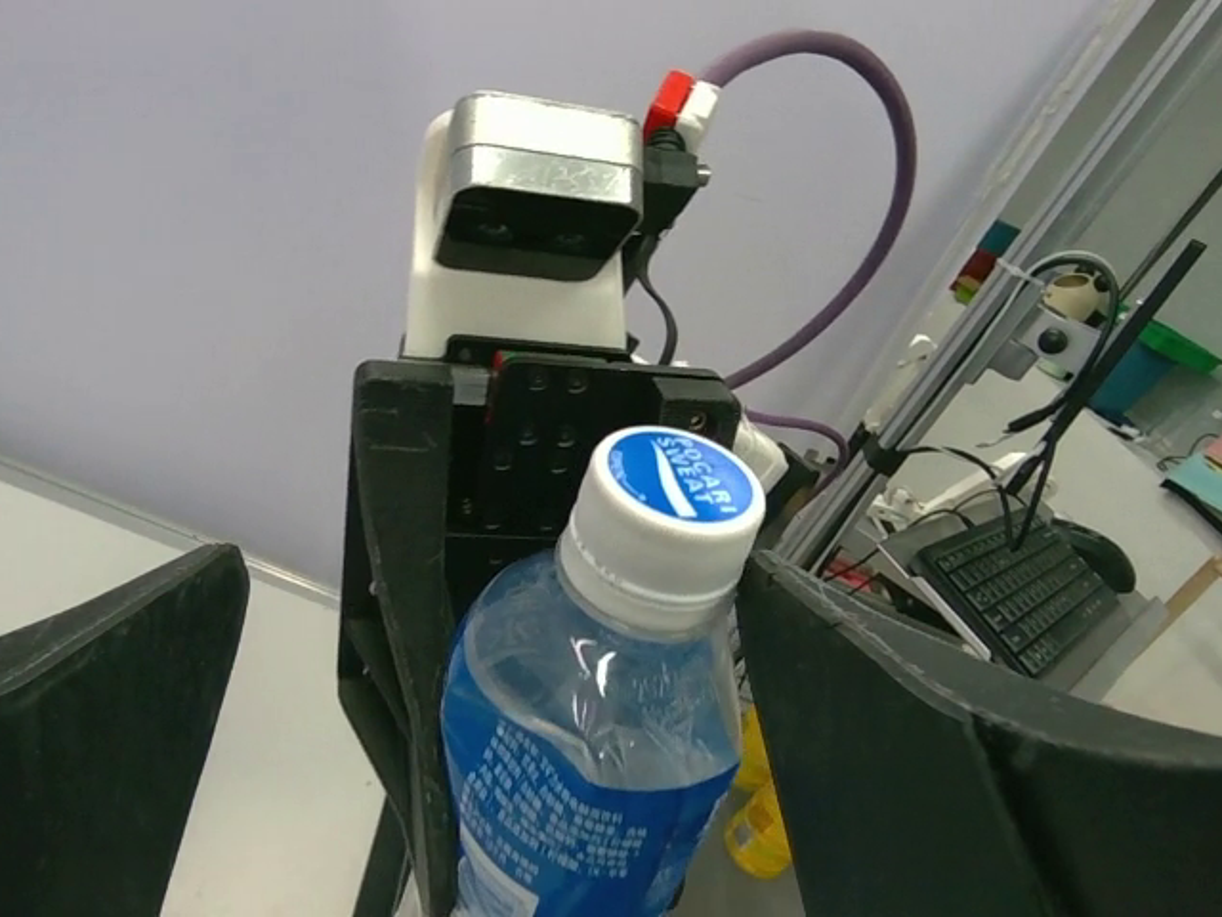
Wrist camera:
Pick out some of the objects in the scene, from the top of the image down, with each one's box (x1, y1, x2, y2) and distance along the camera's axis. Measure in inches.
- black keyboard: [911, 520, 1117, 676], 27.8 in
- black computer mouse: [1052, 520, 1136, 594], 34.1 in
- yellow bottle: [726, 783, 792, 879], 32.5 in

